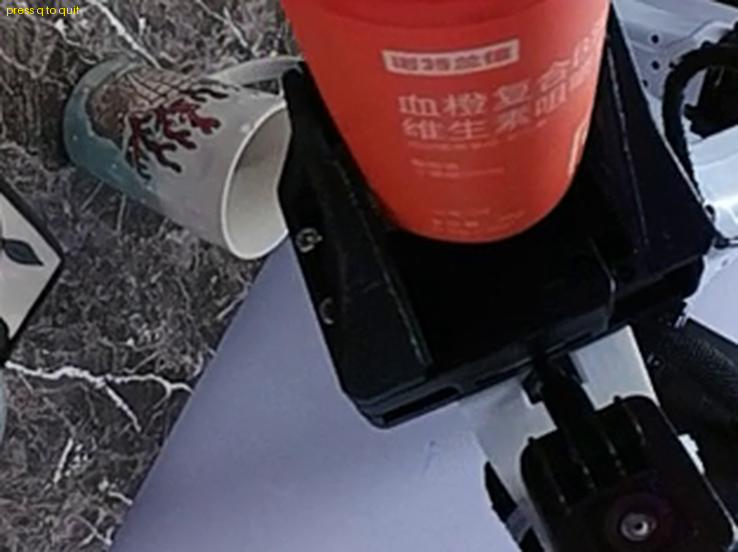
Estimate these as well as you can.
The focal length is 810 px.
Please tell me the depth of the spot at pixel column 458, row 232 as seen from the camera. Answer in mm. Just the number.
163
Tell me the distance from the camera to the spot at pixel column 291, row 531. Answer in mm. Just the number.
713
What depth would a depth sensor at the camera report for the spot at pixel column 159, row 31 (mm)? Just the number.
509
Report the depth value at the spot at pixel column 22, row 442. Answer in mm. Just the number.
536
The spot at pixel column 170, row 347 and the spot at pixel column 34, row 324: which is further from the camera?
spot at pixel column 170, row 347
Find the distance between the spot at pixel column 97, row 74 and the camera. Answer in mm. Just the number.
462
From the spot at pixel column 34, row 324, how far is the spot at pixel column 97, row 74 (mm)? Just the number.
172
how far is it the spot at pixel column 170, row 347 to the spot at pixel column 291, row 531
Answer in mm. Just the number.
202
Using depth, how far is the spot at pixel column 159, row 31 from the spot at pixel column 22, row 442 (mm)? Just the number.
303
